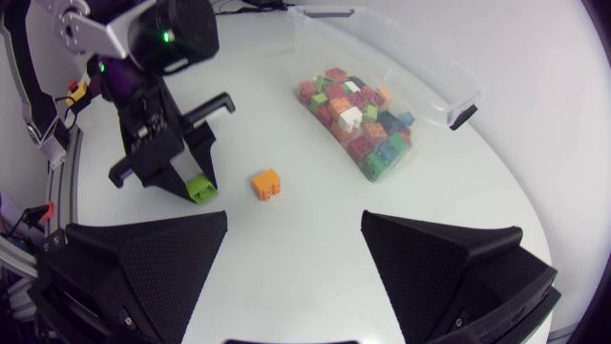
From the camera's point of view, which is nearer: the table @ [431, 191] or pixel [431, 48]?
Pixel [431, 48] sits closer.
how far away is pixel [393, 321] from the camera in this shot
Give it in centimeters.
Roughly 19.9 centimeters from the viewpoint.
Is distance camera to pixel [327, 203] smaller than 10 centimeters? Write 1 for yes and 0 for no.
0
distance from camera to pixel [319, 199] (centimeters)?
The camera is 29.6 centimeters from pixel [319, 199].
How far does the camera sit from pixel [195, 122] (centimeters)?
Depth: 20.9 centimeters.
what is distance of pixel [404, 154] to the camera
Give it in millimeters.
Looks like 236 millimeters.
